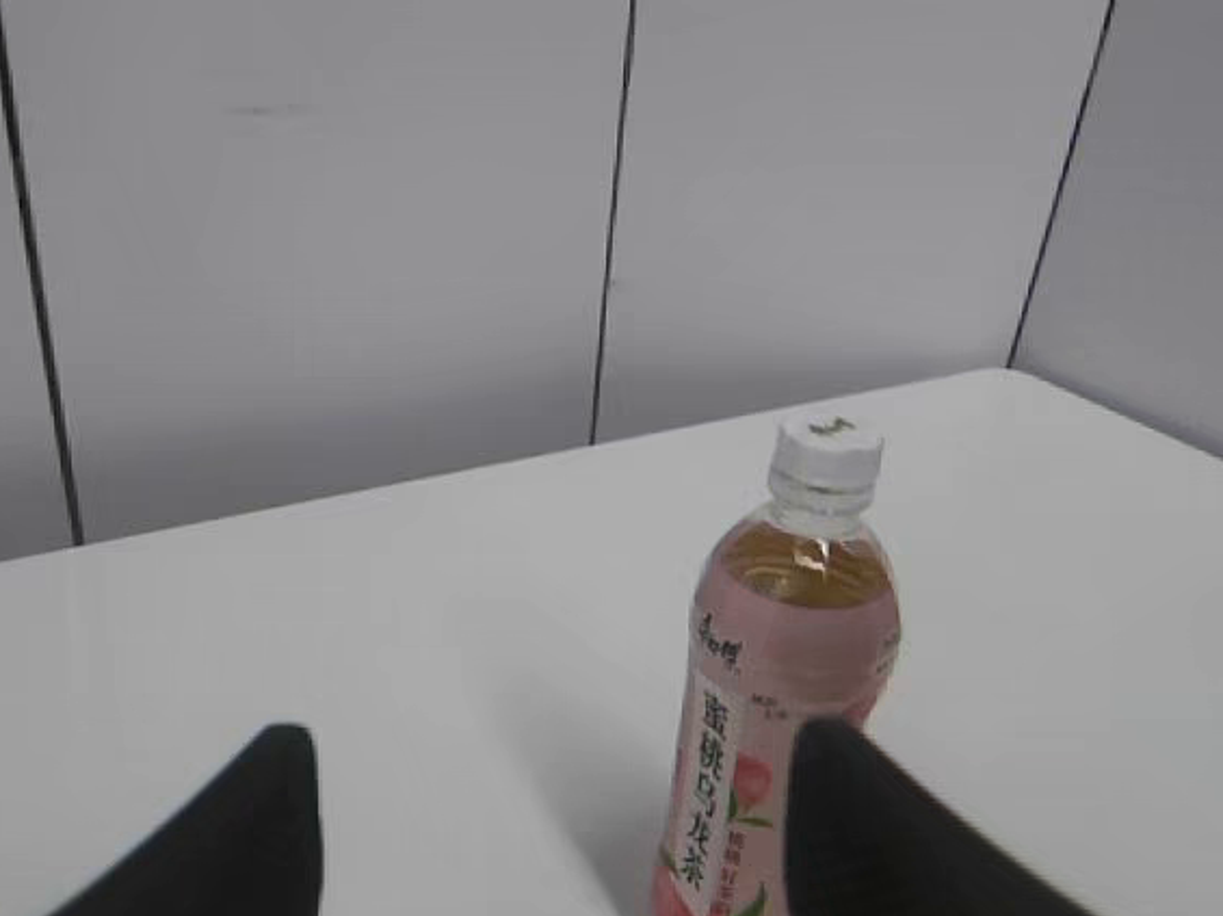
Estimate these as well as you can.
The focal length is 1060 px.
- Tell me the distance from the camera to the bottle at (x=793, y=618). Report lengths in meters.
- 0.31 m
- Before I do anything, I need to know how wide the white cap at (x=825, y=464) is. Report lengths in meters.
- 0.03 m
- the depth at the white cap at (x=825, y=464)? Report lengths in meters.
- 0.31 m
